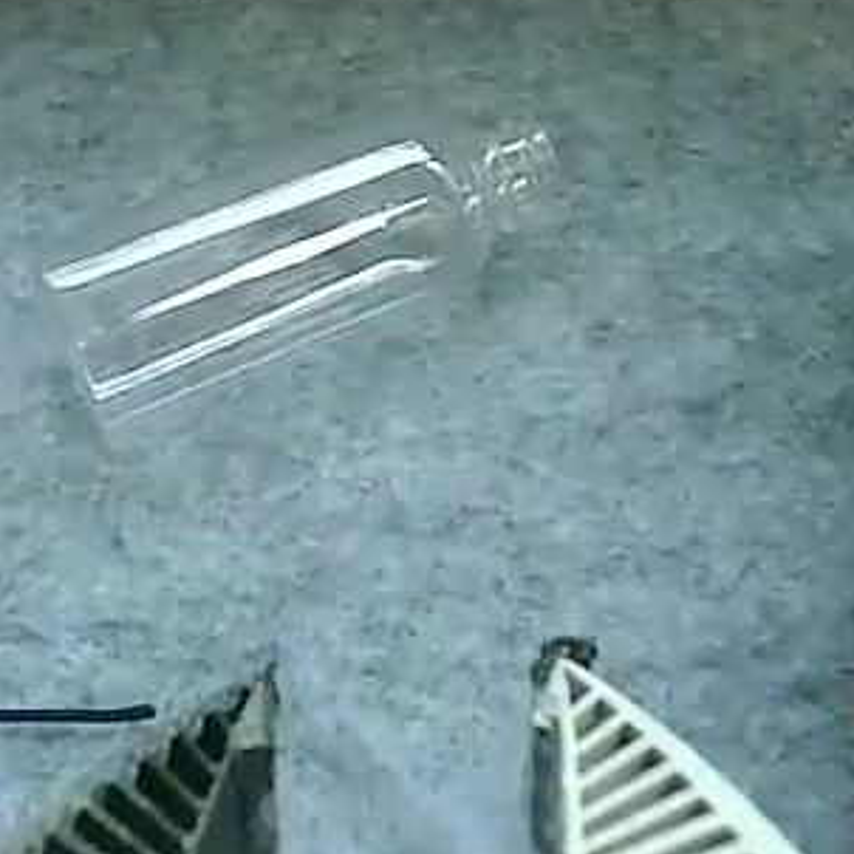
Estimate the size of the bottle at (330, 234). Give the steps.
Actual size ≈ 12.3 cm
Endpoints: (73, 347), (550, 139)
Size in pixels = √((550 - 73)² + (347 - 139)²) = 520 px
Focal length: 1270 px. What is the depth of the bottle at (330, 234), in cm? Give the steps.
Depth = focal length × actual size / size in pixels = 1270 × 12.3 / 520 = 30.0 cm
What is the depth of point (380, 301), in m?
0.282
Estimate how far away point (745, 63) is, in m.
0.311
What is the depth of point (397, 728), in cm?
22.8
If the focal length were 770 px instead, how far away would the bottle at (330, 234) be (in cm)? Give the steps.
Depth = focal length × actual size / size in pixels = 770 × 12.3 / 520 = 18.2 cm
